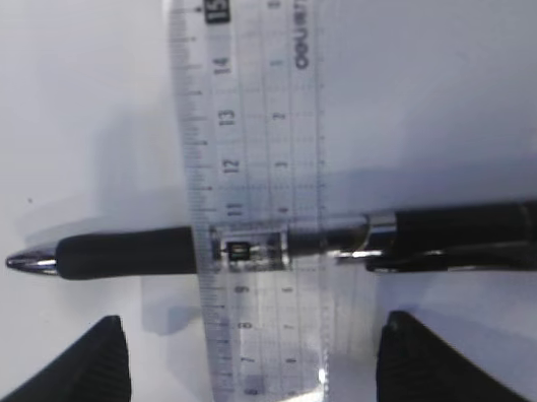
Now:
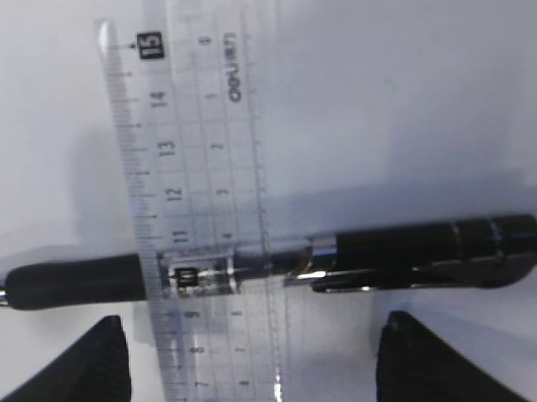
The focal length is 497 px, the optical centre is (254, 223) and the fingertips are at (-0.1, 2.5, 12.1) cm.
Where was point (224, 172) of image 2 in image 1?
[285, 143]
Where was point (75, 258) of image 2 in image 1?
[125, 229]
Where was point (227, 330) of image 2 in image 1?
[277, 306]
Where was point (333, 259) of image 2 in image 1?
[392, 237]
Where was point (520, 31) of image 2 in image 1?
out of view
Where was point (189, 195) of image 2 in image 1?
[246, 167]
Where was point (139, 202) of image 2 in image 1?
[195, 173]
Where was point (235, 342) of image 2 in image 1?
[284, 319]
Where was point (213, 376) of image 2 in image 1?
[260, 352]
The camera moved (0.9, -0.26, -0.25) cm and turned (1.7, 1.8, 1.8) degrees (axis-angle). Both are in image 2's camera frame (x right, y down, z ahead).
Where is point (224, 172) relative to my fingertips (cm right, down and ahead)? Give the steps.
In image 1: (285, 143)
Lens distortion: small
Corrected for the turn = (285, 143) rotated by (-1.7, -1.8, -1.8) degrees = (267, 157)
Disparity in x = 267 − 224 = 43 px
Pixels from centre = 267 − 254 = 13 px
Depth = (focal length × move right − pixels from centre × move ahead) ÷ disparity = (497 × 0.9 − 13 × (-0.25)) ÷ 43 = (447.3 − (-3.25)) ÷ 43 = 450.55 ÷ 43 = 10.5 cm
Right of the camera = (x − centre x) × depth ÷ focal length = (224 − 254) × 10.5 ÷ 497 = -0.6 cm
Down from the camera = (y − centre y) × depth ÷ focal length = (172 − 223) × 10.5 ÷ 497 = -1.1 cm
From the fingertips = (right, down, depth) − fingertips = (-0.6, -1.1, 10.5) − (-0.1, 2.5, 12.1) = (-0.5, -3.6, -1.6) cm
Between the fingers? no
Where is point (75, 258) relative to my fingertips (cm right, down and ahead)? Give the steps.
In image 1: (125, 229)
Lens distortion: small
Corrected for the turn = (125, 229) rotated by (-1.7, -1.8, -1.8) degrees = (109, 248)
Disparity in x = 109 − 75 = 34 px
Pixels from centre = 109 − 254 = -145 px
Depth = (focal length × move right − pixels from centre × move ahead) ÷ disparity = (497 × 0.9 − (-145) × (-0.25)) ÷ 34 = (447.3 − 36.25) ÷ 34 = 411.05 ÷ 34 = 12.1 cm
Right of the camera = (x − centre x) × depth ÷ focal length = (75 − 254) × 12.1 ÷ 497 = -4.4 cm
Down from the camera = (y − centre y) × depth ÷ focal length = (258 − 223) × 12.1 ÷ 497 = 0.9 cm
From the fingertips = (right, down, depth) − fingertips = (-4.4, 0.9, 12.1) − (-0.1, 2.5, 12.1) = (-4.3, -1.6, 0.0) cm
Between the fingers? maybe
